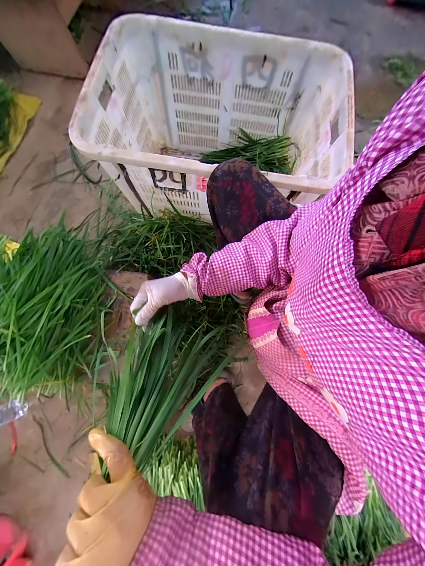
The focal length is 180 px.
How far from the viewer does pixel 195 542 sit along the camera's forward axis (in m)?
0.19

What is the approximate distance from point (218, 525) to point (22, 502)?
2.642 ft

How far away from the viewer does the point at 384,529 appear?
47.2cm

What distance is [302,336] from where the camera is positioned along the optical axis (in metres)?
0.23

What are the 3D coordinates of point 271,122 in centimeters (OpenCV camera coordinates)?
(23.7, -64.3, 71.7)

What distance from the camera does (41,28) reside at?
67.9 cm

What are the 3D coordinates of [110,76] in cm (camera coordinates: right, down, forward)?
(-27.8, -56.1, 48.8)

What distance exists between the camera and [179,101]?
2.202 feet

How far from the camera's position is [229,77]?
60.1cm

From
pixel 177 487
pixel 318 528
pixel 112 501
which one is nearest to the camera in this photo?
pixel 112 501

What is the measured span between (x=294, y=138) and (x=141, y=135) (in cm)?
59.7

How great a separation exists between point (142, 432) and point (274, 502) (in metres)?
0.18

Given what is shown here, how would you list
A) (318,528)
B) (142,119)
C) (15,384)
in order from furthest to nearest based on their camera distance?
(142,119) > (15,384) > (318,528)

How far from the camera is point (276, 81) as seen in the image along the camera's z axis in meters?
0.60

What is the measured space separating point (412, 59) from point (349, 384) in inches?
71.35

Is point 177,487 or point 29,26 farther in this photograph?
point 29,26

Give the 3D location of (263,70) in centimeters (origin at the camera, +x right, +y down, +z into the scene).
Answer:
(16.5, -68.4, 57.8)

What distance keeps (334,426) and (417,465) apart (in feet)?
0.57

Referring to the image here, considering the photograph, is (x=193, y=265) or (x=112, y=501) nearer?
(x=112, y=501)

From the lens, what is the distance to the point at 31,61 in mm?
809

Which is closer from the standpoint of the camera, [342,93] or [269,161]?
[342,93]

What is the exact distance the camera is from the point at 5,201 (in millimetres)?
753

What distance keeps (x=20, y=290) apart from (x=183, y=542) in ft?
1.72
